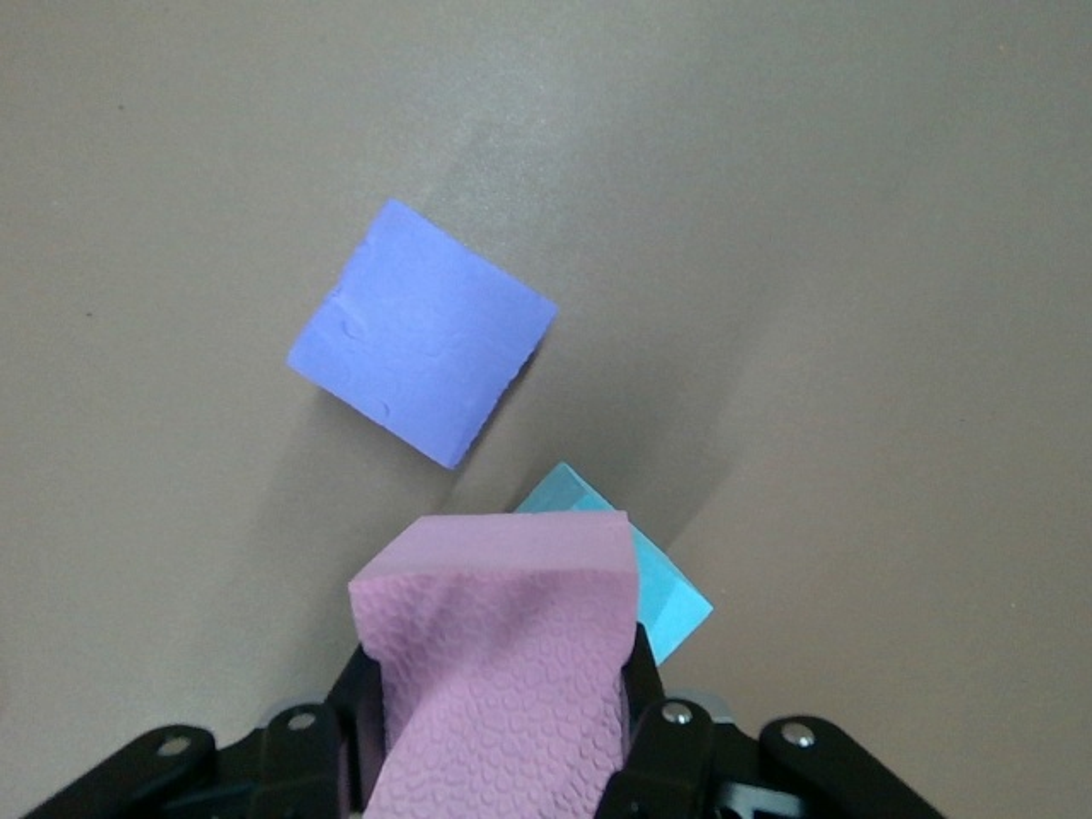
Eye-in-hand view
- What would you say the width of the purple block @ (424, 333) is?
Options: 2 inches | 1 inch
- 2 inches
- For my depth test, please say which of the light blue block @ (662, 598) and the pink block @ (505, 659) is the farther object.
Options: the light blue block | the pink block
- the light blue block
